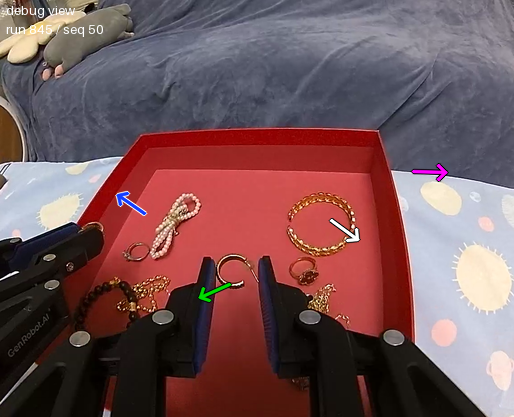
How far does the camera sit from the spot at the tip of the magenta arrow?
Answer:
595 mm
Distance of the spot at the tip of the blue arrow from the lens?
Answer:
242 mm
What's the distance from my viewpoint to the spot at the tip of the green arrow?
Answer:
90 mm
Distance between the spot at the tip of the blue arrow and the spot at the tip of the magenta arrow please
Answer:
720 mm
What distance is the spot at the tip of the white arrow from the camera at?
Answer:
209 mm
